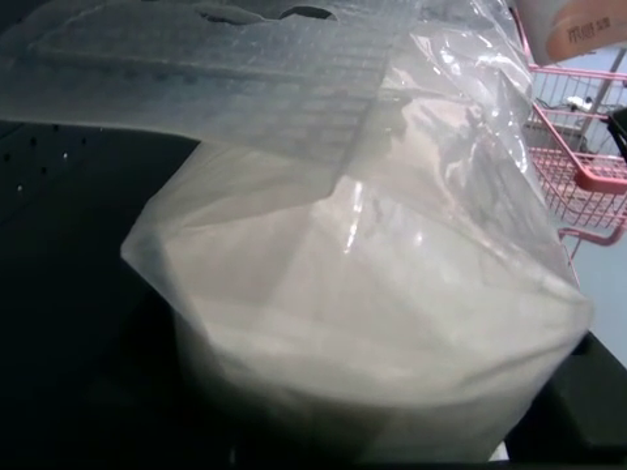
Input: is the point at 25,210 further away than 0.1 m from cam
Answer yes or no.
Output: yes
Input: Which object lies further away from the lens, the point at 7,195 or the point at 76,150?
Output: point at 76,150
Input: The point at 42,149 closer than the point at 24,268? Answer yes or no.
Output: no
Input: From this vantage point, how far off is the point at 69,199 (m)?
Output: 0.335
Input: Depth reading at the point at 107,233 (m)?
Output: 0.317
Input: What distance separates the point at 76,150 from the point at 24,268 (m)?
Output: 0.125
